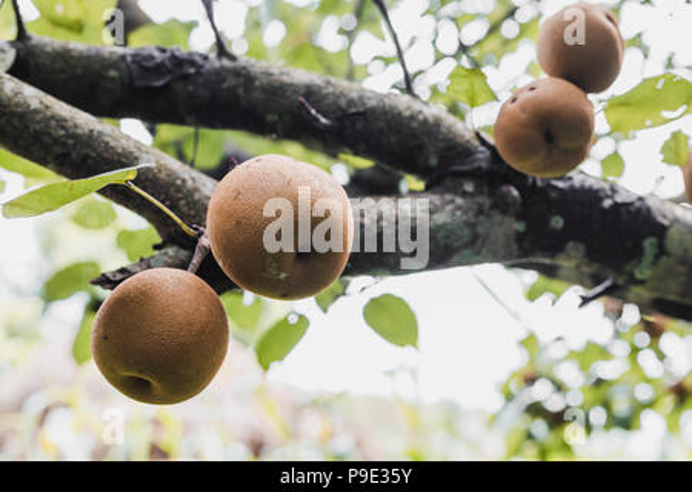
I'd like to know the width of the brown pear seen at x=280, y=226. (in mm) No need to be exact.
79

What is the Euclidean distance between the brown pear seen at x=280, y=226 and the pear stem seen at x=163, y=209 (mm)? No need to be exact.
99

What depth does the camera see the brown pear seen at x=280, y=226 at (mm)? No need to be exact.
443

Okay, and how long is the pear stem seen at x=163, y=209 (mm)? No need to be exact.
55

